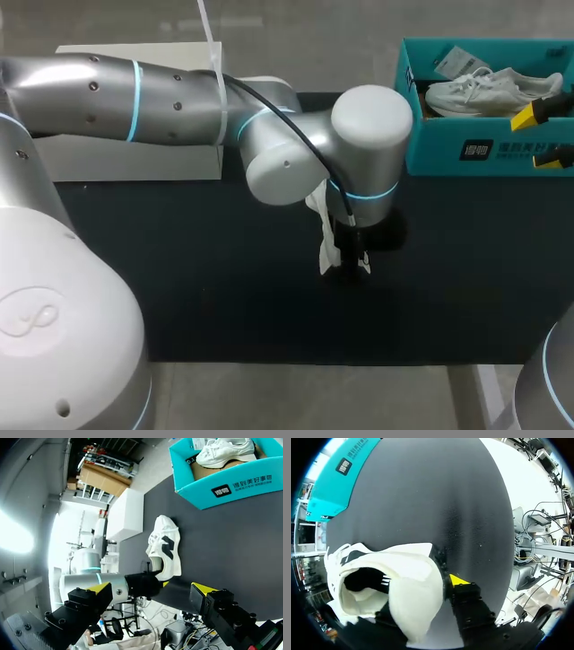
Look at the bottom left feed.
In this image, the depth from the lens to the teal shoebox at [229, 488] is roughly 21 cm.
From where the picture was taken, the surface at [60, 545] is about 374 cm away.
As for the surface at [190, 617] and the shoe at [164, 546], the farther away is the surface at [190, 617].
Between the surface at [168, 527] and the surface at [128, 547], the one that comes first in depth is the surface at [168, 527].
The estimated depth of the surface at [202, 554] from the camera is 35 cm.
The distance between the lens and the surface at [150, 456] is 244 cm.
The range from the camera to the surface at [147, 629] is 159 cm.
